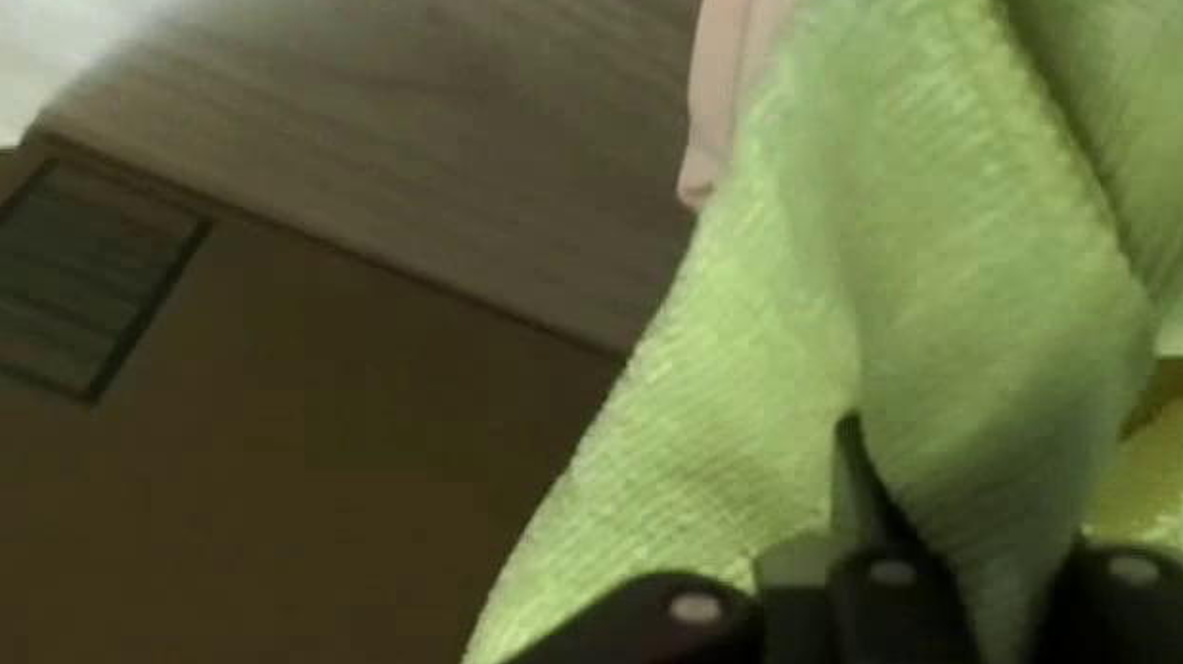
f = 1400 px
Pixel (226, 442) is 0.082 meters above the floor.
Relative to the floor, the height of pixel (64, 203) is 0.026 meters.
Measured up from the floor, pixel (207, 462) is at 0.090 meters.
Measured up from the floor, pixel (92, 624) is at 0.136 meters.
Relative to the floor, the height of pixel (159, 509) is 0.106 meters.
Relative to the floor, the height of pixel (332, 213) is 0.000 meters.
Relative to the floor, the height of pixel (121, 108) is 0.000 meters.
